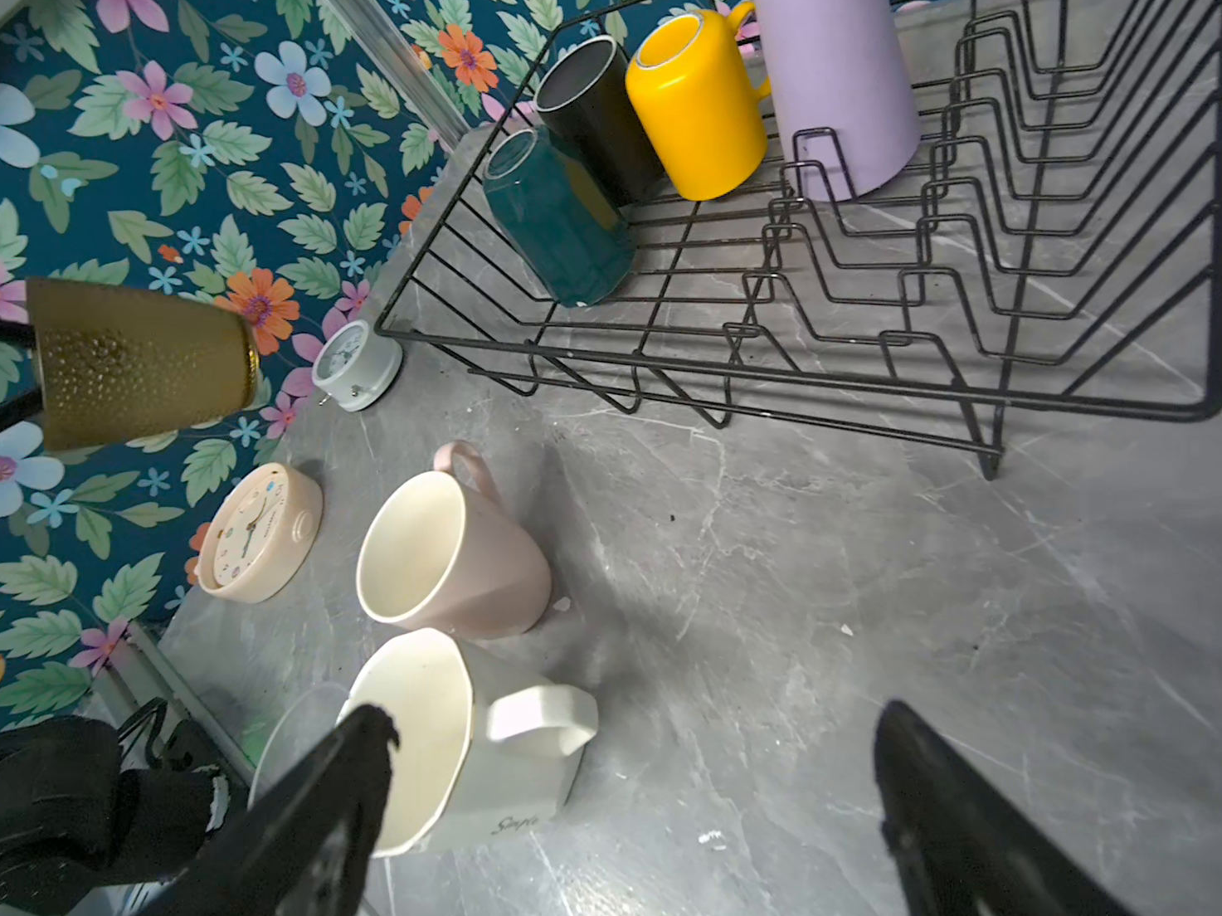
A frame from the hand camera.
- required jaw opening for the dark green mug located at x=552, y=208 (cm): 7.4
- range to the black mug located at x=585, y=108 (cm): 42.6
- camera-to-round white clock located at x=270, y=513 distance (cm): 54.2
